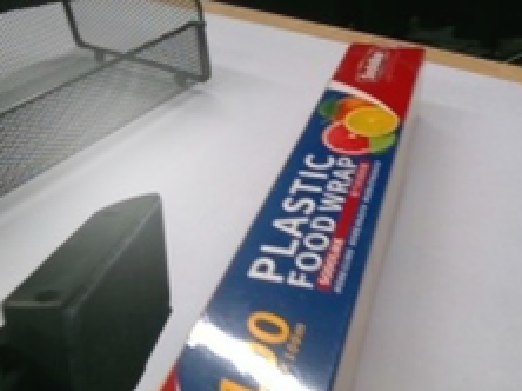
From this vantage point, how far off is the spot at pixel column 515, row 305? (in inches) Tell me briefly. Maybe 9.7 inches.
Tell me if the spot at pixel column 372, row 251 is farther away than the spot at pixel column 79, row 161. no
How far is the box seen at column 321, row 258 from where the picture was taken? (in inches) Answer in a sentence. It's roughly 8.0 inches from the lens.
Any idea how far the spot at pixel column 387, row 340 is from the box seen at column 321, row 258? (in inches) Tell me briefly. 2.5 inches
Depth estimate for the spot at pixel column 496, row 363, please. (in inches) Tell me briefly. Roughly 8.8 inches.
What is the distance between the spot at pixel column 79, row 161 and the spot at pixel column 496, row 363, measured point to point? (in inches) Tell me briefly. Roughly 11.4 inches in a straight line.
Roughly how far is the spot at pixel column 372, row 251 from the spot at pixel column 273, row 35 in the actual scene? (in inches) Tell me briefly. About 14.6 inches apart.
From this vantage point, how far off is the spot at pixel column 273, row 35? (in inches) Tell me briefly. Close to 20.9 inches.
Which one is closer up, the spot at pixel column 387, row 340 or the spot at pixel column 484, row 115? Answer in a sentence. The spot at pixel column 387, row 340 is in front.
